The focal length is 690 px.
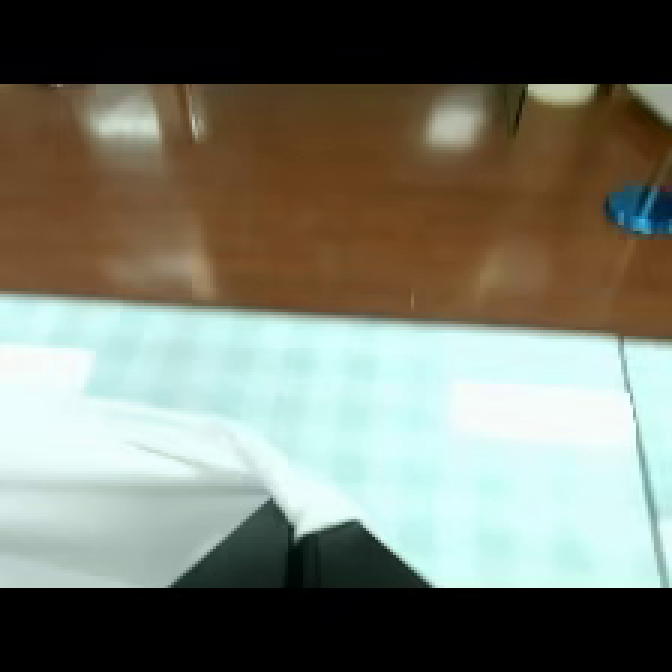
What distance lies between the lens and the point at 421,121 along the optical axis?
1108 mm

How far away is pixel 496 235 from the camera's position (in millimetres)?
931

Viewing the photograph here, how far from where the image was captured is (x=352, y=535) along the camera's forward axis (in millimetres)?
159

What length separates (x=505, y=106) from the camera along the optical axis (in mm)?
1120

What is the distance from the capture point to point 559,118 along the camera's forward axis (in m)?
1.091

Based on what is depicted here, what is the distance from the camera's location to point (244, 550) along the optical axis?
0.483 feet

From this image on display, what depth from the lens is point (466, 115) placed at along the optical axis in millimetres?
1111

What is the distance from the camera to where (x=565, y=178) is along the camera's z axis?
0.999 metres
